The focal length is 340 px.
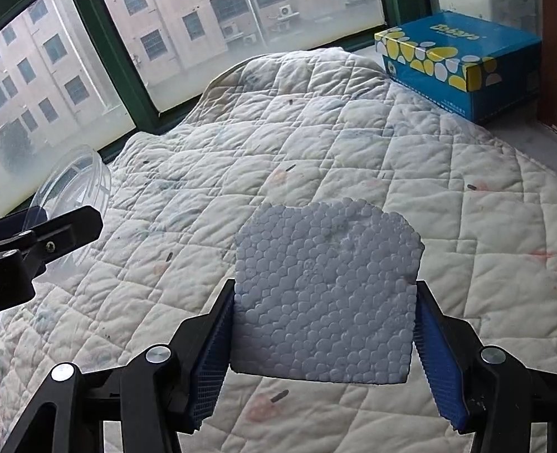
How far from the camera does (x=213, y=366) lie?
0.275 ft

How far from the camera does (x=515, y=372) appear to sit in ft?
0.19

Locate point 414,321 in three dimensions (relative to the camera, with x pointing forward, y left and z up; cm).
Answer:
(9.7, -4.1, -3.0)

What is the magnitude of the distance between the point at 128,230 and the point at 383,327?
43.1 cm

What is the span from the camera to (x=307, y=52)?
0.59m

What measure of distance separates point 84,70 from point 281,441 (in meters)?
0.72

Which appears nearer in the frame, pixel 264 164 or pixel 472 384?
pixel 472 384

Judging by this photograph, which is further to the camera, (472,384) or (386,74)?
(386,74)

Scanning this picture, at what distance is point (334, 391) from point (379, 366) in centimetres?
14.9

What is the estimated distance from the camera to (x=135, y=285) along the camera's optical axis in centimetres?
37.1

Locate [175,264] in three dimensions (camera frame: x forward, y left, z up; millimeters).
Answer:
(370, 115, -43)

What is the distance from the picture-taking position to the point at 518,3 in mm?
593

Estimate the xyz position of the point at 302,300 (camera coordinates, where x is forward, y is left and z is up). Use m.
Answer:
(0.105, -0.007, -0.023)

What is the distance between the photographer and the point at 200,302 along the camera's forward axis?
0.32 meters

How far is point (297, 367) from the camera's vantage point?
0.10 meters

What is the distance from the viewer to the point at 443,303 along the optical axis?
0.754 ft

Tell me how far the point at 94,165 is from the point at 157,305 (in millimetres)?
199

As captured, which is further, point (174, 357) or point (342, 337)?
point (342, 337)

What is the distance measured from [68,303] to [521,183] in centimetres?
55.1

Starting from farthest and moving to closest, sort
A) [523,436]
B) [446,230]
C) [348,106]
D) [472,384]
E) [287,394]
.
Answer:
[348,106]
[446,230]
[287,394]
[472,384]
[523,436]

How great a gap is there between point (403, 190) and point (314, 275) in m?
0.25

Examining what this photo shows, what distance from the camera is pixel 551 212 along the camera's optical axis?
9.18 inches

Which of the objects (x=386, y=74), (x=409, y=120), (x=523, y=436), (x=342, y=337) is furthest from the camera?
(x=386, y=74)
